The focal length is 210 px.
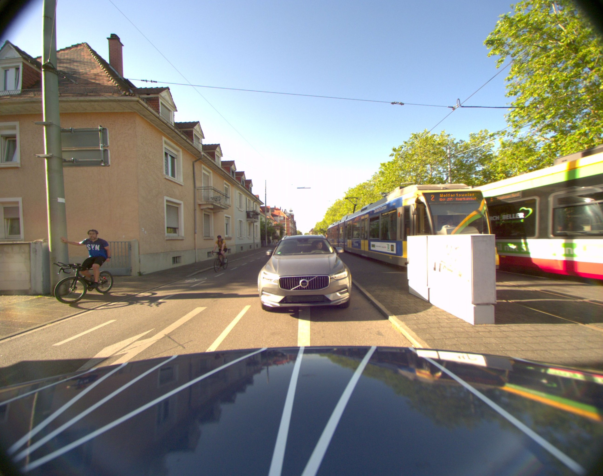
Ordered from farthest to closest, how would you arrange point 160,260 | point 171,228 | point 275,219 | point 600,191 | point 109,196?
point 275,219
point 171,228
point 160,260
point 109,196
point 600,191

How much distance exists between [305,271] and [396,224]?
5.82 m

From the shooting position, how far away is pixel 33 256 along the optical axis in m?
5.79

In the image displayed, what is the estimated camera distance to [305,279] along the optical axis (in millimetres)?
3848

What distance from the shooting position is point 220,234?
18359 millimetres

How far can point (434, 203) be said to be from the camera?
7408 mm

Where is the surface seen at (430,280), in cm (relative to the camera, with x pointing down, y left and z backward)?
(81, -257, -425)

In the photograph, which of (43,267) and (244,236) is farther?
(244,236)

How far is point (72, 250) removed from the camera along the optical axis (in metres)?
6.08

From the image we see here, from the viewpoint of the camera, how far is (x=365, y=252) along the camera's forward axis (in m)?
12.4

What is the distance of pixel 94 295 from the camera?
20.0 feet

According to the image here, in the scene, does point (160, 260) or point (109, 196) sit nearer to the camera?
point (109, 196)

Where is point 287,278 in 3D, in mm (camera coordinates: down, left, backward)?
(702, 288, -3915)

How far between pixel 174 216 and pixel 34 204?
523cm

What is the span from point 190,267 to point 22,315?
24.9 ft

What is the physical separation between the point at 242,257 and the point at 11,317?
47.6 ft

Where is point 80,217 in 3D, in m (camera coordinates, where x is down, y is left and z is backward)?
(-0.98, 9.62, -9.19)

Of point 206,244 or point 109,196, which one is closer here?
point 109,196

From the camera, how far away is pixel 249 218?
27084mm

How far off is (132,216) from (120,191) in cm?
118

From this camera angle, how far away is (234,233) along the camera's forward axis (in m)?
21.9

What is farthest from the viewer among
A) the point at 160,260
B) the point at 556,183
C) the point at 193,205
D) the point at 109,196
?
the point at 193,205

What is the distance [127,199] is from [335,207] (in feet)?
234
